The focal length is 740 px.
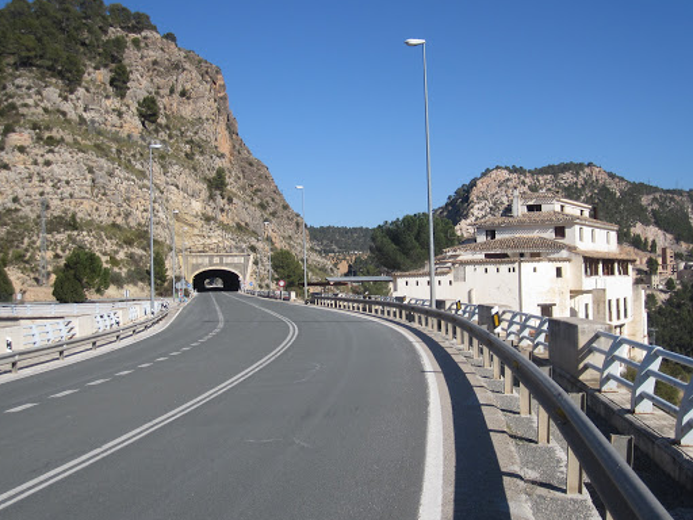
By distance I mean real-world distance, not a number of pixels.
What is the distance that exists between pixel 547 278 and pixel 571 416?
5574 cm

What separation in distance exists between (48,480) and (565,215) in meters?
67.1

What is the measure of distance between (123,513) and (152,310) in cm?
3734

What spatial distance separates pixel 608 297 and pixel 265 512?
62775 mm

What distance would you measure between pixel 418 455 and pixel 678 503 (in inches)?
97.3

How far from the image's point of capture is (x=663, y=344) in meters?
74.1

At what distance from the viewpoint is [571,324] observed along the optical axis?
1106 cm

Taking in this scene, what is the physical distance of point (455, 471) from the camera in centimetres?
676

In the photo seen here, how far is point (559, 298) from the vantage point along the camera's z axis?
59.7 meters

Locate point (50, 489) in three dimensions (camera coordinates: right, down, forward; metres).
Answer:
(-2.65, 2.06, 6.58)

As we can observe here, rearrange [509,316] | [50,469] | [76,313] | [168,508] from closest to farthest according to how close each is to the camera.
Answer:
[168,508], [50,469], [509,316], [76,313]

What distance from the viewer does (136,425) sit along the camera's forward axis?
961cm

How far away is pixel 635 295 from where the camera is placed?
70025 millimetres

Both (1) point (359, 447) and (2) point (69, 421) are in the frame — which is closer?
(1) point (359, 447)

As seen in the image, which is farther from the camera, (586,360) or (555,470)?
(586,360)

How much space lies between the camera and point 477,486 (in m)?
6.21

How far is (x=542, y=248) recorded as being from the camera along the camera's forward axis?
61814 millimetres

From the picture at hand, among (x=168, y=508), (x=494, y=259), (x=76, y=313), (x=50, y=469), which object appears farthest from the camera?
(x=494, y=259)

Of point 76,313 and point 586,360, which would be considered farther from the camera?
point 76,313

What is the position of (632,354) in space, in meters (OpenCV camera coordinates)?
(17.47, 5.75, 45.35)

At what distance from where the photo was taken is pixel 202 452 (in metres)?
7.89

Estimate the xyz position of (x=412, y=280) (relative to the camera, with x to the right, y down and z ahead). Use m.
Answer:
(5.74, 1.84, 64.82)

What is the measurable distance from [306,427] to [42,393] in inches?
258
